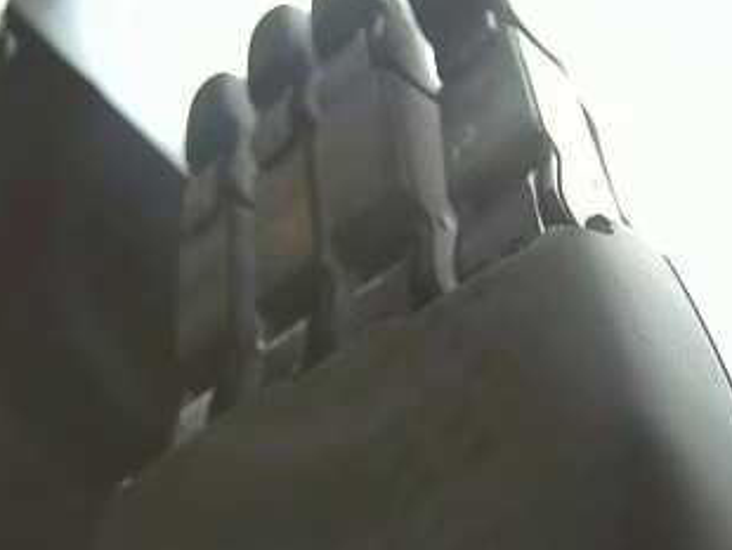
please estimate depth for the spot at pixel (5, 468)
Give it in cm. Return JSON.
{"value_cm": 67.6}
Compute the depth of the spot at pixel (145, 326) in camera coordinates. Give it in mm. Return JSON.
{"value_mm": 700}
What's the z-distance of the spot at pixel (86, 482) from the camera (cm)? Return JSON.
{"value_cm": 67.7}
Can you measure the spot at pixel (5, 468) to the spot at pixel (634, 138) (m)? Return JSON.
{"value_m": 0.580}
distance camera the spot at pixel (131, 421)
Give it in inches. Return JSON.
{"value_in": 27.1}
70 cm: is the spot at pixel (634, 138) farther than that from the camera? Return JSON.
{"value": false}
